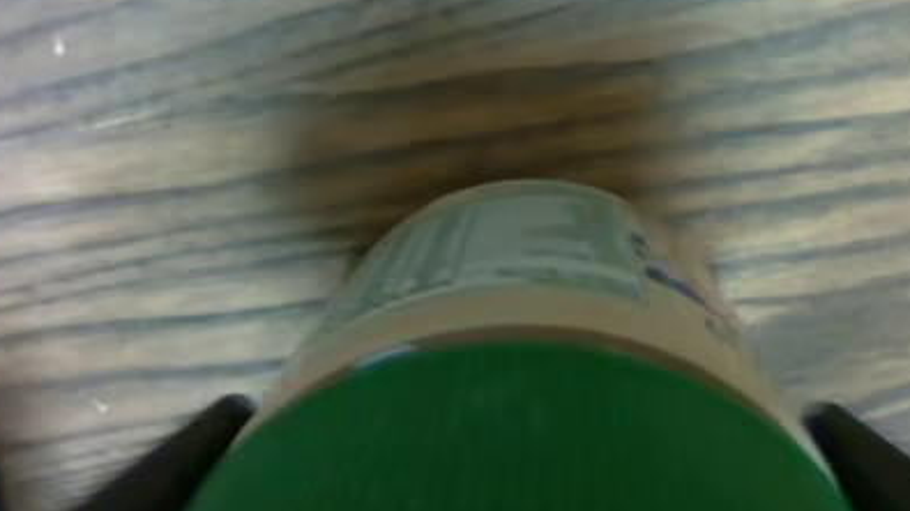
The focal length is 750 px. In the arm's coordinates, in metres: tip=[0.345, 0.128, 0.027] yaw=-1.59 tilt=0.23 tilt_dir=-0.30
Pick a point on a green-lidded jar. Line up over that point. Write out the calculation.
Green-lidded jar: pixel (524, 431)
Going straight down, the gripper lands at: (538, 335)
Offset right in the image: about -0.003 m
Offset up in the image: about 0.020 m (as if seen from straight overhead; perspective puts the point's pixel below the landing spot)
Image right, in the arm's axes = (cos(yaw), sin(yaw)) = (cos(-1.59), sin(-1.59)) = (-0.019, -1.000)
Image up, in the arm's axes = (-sin(yaw), cos(yaw)) = (1.000, -0.019)
Move = offset right * image right + offset up * image up = -0.003 * (-0.019, -1.000) + 0.020 * (1.000, -0.019) = (0.020, 0.003) m
New position = tip + move = (0.345, 0.128) + (0.020, 0.003) = (0.365, 0.131) m
Distance to move = sqrt(0.020^2 + 0.003^2) = 0.02022 m
Already lined up (within 0.02 m)? 0.02022 >= 0.02, so no
